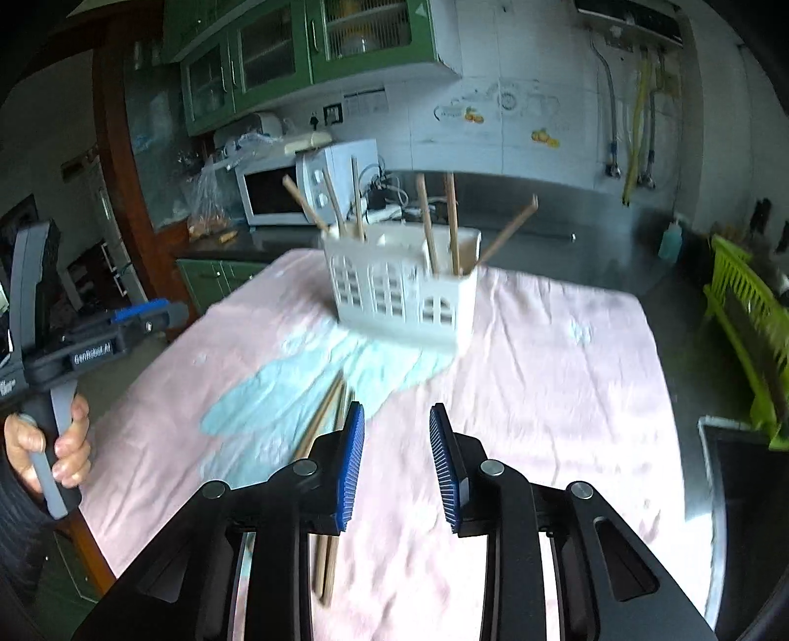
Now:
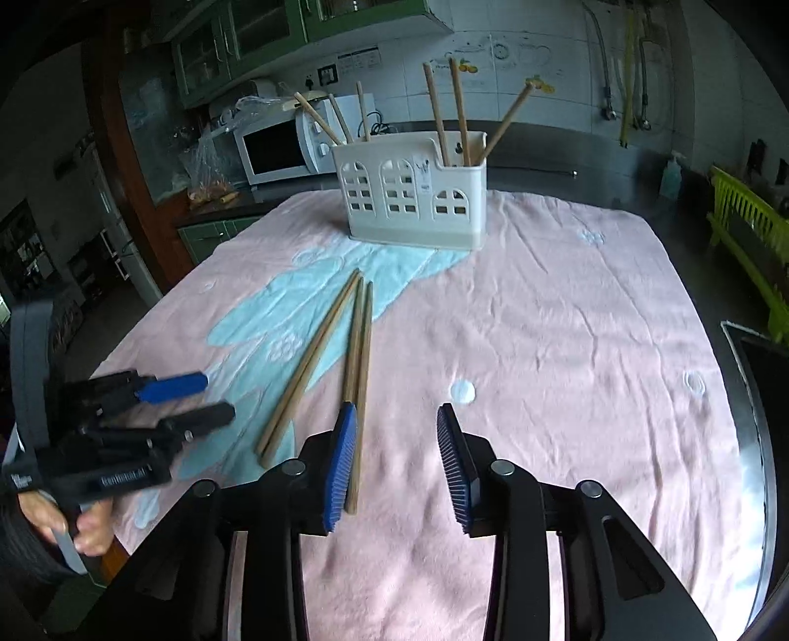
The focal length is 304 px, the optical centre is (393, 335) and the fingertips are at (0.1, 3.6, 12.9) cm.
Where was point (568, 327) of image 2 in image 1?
[534, 453]
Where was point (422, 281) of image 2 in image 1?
[402, 394]
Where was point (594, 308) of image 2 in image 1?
[564, 430]
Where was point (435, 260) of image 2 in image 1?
[418, 366]
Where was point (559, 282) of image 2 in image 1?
[535, 397]
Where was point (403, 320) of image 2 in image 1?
[380, 439]
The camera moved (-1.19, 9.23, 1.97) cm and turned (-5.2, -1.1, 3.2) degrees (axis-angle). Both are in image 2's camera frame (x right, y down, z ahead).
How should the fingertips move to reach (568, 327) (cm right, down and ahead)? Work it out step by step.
Same point in image 1: (534, 453)
Lens distortion: too large to triangulate
Depth: about 24.6 cm
Right of the camera: about 16.0 cm
Down from the camera: about -0.7 cm
From the fingertips = (right, down, depth) - fingertips = (16.0, -0.7, 24.6) - (0.1, 3.6, 12.9) = (15.9, -4.3, 11.7) cm
Is that point where the fingertips would close? no
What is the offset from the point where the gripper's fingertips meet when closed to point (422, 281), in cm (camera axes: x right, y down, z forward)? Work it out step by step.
Same point in image 1: (402, 394)
Lens distortion: small
Corrected for the turn = (402, 394) rotated by (5.2, 1.1, -3.2) degrees = (410, 365)
Shift in y = 365 - 281 = 84 px
Pixels from centre = 365 - 335 = 30 px
Depth = (focal length * move down - pixels from centre * move ahead) / shift = (304 * 9.23 - 30 * 1.97) / 84 = (2805.92 - 59.1) / 84 = 2746.82 / 84 = 32.7 cm
Right of the camera = (x - centre x) * depth / focal length = (422 - 393) * 32.7 / 304 = 3.1 cm
Down from the camera = (y - centre y) * depth / focal length = (281 - 335) * 32.7 / 304 = -5.8 cm
From the fingertips = (right, down, depth) - fingertips = (3.1, -5.8, 32.7) - (0.1, 3.6, 12.9) = (3.0, -9.4, 19.8) cm
Is that point where the fingertips would close? no
